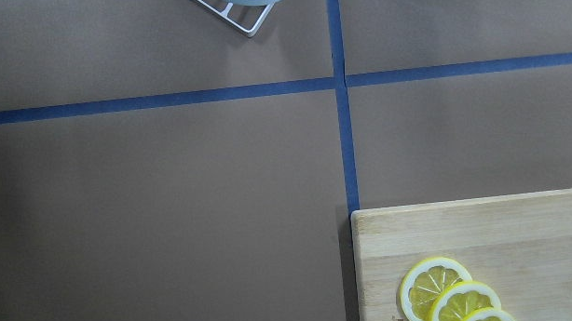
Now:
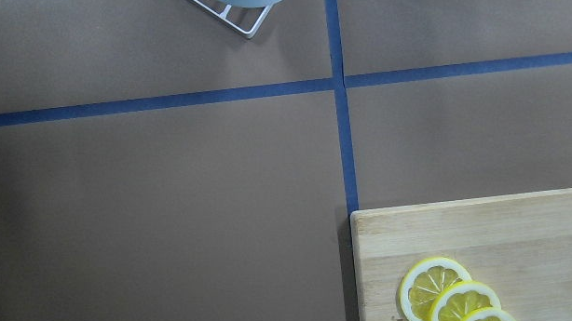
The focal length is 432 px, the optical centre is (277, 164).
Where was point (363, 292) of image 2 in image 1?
[364, 292]
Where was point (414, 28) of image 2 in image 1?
[415, 27]
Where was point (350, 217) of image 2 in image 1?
[351, 216]
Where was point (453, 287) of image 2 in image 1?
[453, 287]
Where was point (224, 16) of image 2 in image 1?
[225, 14]
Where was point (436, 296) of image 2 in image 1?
[437, 296]
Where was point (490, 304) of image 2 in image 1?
[490, 304]
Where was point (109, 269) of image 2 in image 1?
[109, 267]
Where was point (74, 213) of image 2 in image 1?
[73, 211]
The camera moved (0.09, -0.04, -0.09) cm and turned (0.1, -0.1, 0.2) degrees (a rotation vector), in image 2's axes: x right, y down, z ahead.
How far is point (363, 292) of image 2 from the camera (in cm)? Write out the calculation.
In image 1: (364, 292)
Lens distortion: small
With the camera's turn undone = (364, 292) rotated by (-0.1, 0.1, -0.2) degrees = (365, 293)
Parallax in x = 365 − 363 = 2 px, too small to triangulate
Estimated depth ≈ 34.6 cm
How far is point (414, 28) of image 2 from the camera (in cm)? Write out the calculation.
In image 1: (415, 27)
Lens distortion: small
With the camera's turn undone = (415, 27) rotated by (-0.1, 0.1, -0.2) degrees = (415, 27)
Parallax in x = 415 − 414 = 1 px, too small to triangulate
Estimated depth ≈ 35.6 cm
